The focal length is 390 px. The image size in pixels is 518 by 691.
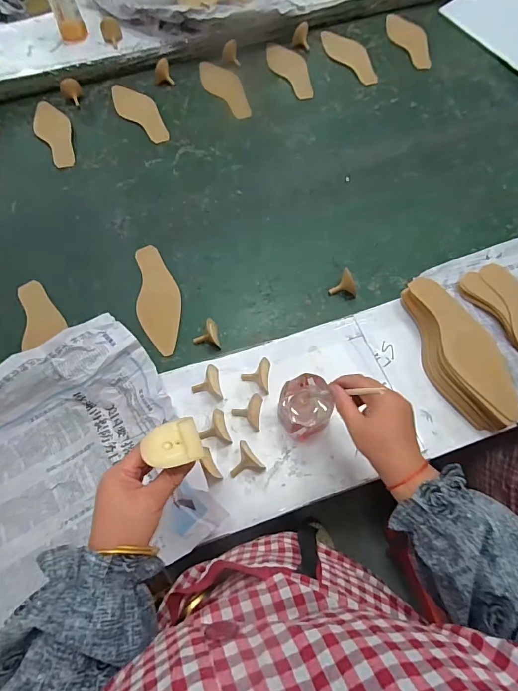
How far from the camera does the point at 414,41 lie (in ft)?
3.382

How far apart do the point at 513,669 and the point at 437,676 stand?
0.181 ft

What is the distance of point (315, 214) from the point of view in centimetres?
79.6

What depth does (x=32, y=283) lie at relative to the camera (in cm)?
74.7

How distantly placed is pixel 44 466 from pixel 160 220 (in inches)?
20.01

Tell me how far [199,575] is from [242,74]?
3.662ft

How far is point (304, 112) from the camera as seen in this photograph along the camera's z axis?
3.100 feet

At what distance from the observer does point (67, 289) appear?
0.739 metres

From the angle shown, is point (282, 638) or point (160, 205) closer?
point (282, 638)

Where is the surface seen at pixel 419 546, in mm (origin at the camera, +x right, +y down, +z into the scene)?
(151, 189, 369)

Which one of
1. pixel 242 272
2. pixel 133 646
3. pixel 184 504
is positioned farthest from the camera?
pixel 242 272

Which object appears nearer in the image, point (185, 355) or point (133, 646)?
point (133, 646)

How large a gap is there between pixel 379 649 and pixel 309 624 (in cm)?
4.6

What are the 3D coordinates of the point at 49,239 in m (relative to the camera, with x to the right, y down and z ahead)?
(-0.418, -0.212, 0.784)

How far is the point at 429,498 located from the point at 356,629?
5.93 inches

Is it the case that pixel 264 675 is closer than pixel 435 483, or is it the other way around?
pixel 264 675

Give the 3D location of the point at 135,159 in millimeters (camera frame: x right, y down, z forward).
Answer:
(-278, -418, 882)

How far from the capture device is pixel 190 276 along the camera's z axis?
749 millimetres

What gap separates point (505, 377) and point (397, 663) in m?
0.447

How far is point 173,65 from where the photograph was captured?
3.347 feet

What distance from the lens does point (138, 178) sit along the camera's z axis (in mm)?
862

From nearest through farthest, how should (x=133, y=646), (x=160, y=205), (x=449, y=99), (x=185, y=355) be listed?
(x=133, y=646) → (x=185, y=355) → (x=160, y=205) → (x=449, y=99)

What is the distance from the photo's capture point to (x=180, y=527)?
48.9cm
